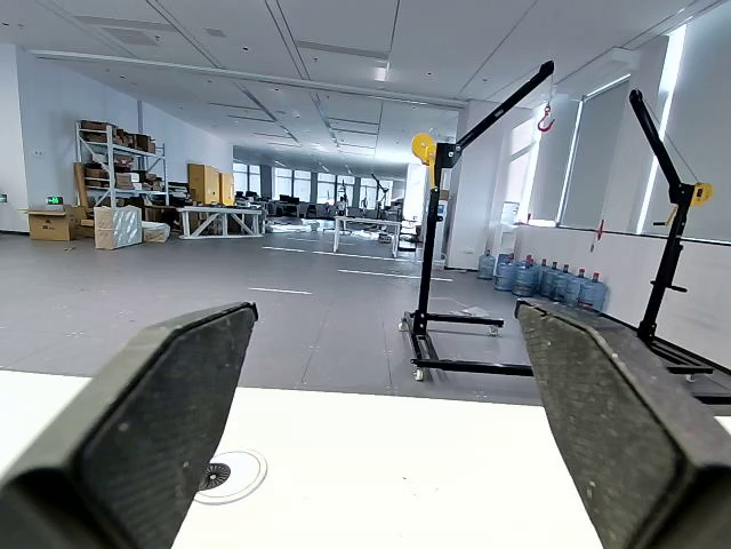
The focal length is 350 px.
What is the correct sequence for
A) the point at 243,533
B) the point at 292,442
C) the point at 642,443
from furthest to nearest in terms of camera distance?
1. the point at 292,442
2. the point at 243,533
3. the point at 642,443

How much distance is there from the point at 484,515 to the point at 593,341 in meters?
0.264

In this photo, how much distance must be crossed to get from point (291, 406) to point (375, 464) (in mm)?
122

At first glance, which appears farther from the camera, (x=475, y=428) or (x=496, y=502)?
(x=475, y=428)

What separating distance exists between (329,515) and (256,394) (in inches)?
7.35

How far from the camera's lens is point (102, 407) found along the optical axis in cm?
5.1

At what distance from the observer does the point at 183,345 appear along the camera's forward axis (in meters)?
0.066

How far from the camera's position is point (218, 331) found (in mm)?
78

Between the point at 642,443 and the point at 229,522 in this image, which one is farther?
the point at 229,522

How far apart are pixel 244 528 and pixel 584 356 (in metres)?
0.266

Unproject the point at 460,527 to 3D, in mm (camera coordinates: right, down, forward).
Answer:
(61, 176, 258)

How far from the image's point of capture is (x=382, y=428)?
1.193ft

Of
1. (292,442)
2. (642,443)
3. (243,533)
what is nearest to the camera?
(642,443)

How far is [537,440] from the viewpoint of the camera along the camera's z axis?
0.369m

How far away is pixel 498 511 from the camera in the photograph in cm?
27.5

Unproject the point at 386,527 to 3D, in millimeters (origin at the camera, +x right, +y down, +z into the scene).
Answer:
(6, 172, 252)

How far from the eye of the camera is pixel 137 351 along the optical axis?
0.062 metres

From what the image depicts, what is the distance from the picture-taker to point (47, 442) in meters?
0.046

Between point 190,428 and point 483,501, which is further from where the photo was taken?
point 483,501

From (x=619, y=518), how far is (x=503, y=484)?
285 millimetres

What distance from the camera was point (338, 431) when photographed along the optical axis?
1.157 ft

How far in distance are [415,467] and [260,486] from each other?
13.2cm

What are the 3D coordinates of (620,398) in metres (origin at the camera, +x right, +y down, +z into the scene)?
(0.042, 0.018, 0.060)
